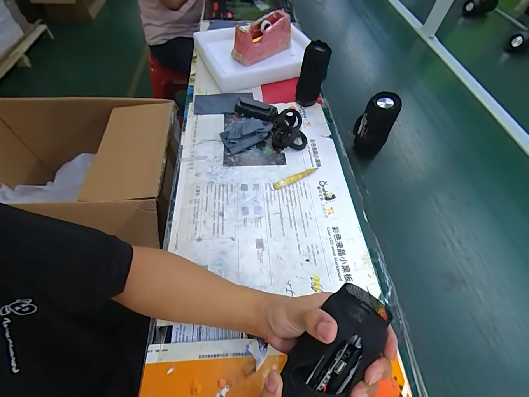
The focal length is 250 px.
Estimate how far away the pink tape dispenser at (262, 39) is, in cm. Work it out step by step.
Edge pixels: (231, 52), (290, 28)
Actual size across the line of sight ≈ 20.3 cm
Size in the image = √((290 - 231)² + (52 - 28)²) = 64 px
Distance = focal length · actual size / size in the image = 250 · 20.3 / 64 = 79.3 cm
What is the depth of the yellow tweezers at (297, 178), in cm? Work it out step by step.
Edge pixels: (273, 187), (316, 169)
Actual size across the line of sight ≈ 10.5 cm
Size in the image = √((316 - 273)² + (187 - 169)²) = 47 px
Distance = focal length · actual size / size in the image = 250 · 10.5 / 47 = 55.9 cm
